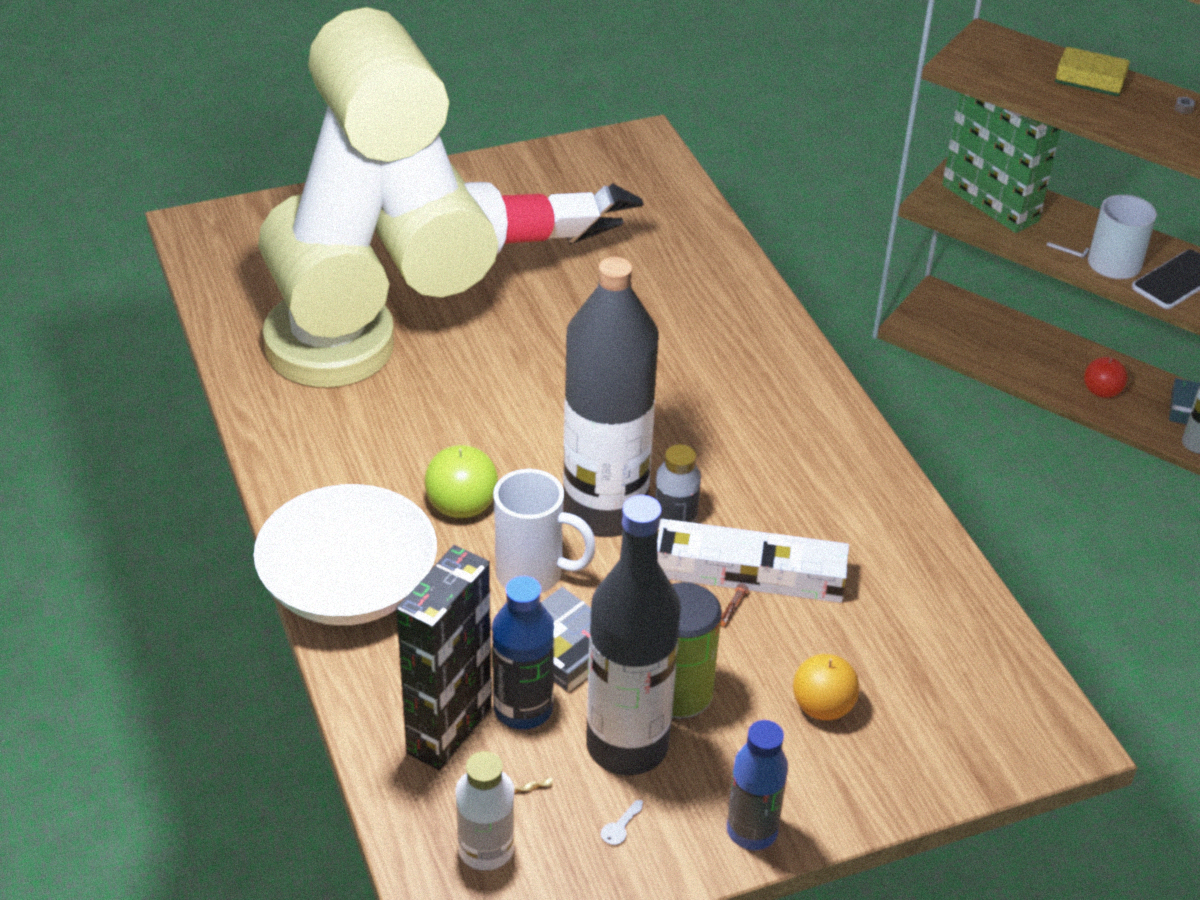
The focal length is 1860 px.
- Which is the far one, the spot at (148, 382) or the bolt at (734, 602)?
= spot at (148, 382)
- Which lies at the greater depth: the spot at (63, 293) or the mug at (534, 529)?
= spot at (63, 293)
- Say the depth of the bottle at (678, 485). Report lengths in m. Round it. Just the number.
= 1.8
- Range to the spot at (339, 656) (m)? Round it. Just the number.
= 1.8
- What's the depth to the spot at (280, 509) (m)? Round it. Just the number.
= 1.8
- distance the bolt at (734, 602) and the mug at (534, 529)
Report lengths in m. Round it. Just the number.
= 0.2
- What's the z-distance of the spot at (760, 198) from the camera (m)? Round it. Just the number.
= 3.6
